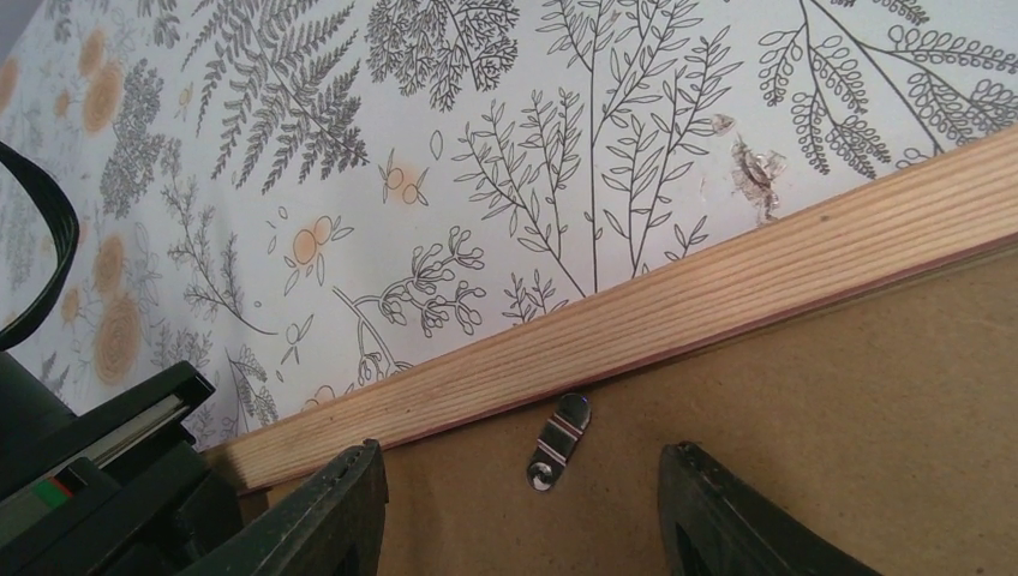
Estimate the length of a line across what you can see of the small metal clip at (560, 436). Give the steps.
Physical size ~ 2.5 cm
Edge pixels: (533, 486), (582, 396)
Apparent size = sqrt((582 - 533)**2 + (486 - 396)**2) = 102 px
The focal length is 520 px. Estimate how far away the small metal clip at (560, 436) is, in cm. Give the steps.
Depth = focal length * physical size / apparent size = 520 * 2.5 / 102 = 12.7 cm
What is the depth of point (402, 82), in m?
0.168
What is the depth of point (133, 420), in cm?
13.3
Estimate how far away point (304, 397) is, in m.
0.168
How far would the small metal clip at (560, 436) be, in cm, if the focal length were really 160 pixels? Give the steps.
Depth = focal length * physical size / apparent size = 160 * 2.5 / 102 = 3.9 cm
